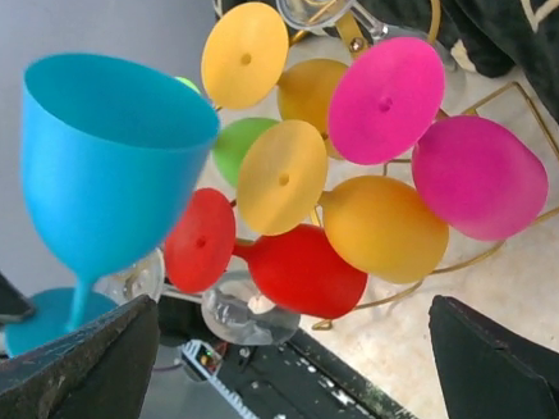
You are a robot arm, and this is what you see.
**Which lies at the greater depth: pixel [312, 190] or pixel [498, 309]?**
Pixel [498, 309].

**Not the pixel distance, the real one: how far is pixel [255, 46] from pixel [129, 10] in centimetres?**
Approximately 56.3 cm.

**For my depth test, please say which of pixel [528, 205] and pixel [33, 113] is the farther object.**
Pixel [528, 205].

